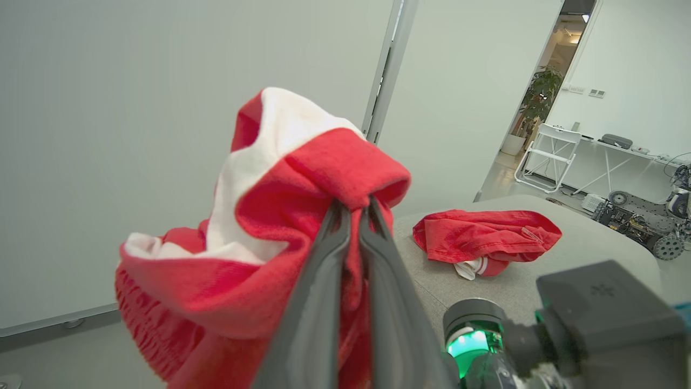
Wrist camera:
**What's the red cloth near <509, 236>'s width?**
11.6 cm

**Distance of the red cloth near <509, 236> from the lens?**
44.1 cm

